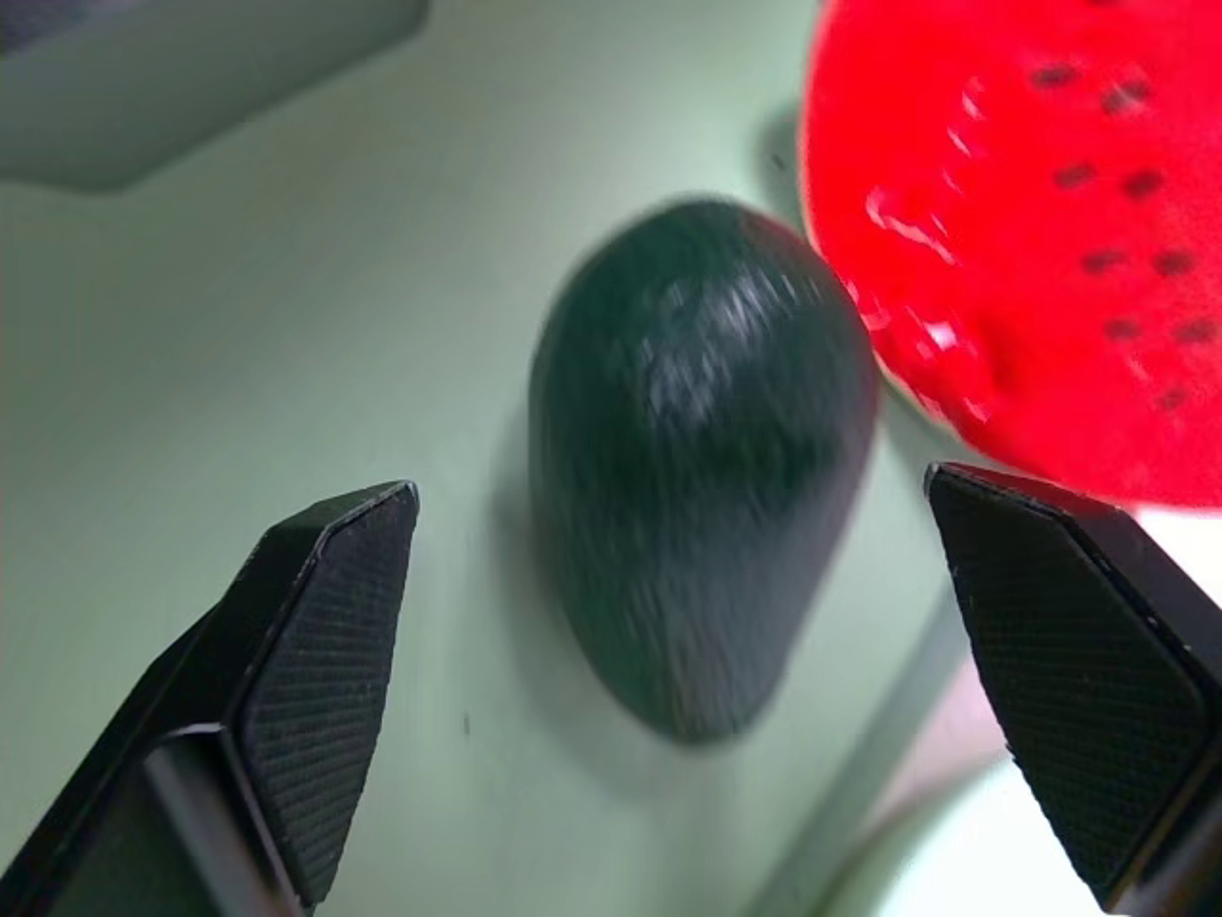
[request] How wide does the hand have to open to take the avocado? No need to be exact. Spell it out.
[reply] Five centimetres.
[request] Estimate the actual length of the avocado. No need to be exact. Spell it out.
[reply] Seven centimetres.
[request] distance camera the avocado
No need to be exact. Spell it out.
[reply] Ten centimetres.
